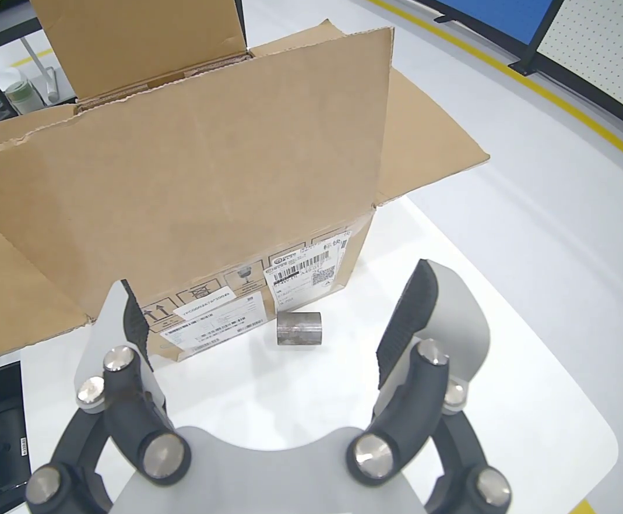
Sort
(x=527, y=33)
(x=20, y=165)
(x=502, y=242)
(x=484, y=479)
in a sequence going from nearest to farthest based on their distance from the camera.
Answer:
(x=484, y=479) → (x=20, y=165) → (x=502, y=242) → (x=527, y=33)

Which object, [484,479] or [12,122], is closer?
[484,479]

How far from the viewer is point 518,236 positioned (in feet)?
3.763

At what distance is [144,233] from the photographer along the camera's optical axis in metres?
0.161

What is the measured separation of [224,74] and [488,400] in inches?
15.02

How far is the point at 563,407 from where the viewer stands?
312 mm

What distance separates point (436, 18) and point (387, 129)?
2.641 m

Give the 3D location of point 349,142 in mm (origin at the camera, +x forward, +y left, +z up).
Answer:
(187, -24, 73)

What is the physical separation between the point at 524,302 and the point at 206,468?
48.10 inches

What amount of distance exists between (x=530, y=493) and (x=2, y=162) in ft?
1.564

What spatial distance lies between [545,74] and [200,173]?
2.483m

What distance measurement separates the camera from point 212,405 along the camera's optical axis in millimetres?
296

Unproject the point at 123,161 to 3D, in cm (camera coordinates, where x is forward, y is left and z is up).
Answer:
(12.9, 9.4, 4.6)

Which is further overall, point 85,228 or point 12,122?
point 12,122

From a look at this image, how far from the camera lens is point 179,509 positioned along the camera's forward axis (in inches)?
1.97

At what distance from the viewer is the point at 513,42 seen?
178.8 cm

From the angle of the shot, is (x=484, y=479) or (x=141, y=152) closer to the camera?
(x=484, y=479)

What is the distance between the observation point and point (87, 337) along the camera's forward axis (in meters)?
0.322

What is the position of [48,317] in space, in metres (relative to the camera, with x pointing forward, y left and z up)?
(0.171, 0.180, -0.043)

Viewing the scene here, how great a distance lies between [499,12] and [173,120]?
100.94 inches

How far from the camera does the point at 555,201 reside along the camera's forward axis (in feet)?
4.096

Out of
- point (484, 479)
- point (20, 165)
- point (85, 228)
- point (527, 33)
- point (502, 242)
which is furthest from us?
point (527, 33)

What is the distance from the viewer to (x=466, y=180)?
1283 mm
